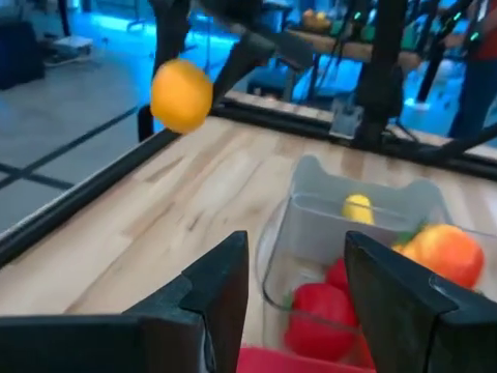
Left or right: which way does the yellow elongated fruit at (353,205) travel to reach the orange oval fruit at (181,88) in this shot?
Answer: left
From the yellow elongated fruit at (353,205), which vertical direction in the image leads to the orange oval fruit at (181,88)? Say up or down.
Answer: up
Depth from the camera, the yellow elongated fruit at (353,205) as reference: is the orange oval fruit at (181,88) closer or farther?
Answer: closer
